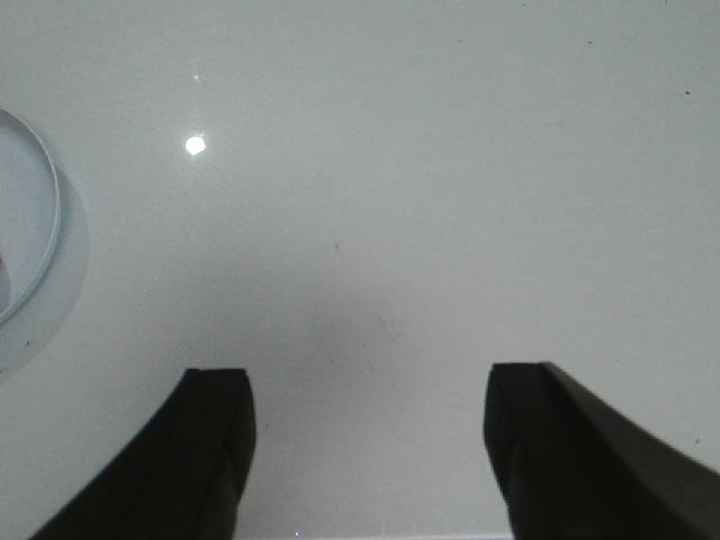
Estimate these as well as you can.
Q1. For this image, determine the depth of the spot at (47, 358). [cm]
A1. around 34.4 cm

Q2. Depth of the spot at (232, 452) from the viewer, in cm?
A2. around 9.5 cm

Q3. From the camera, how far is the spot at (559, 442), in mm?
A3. around 88 mm

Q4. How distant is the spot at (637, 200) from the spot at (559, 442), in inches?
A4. around 13.4 in

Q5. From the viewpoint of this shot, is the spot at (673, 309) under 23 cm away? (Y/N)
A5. N

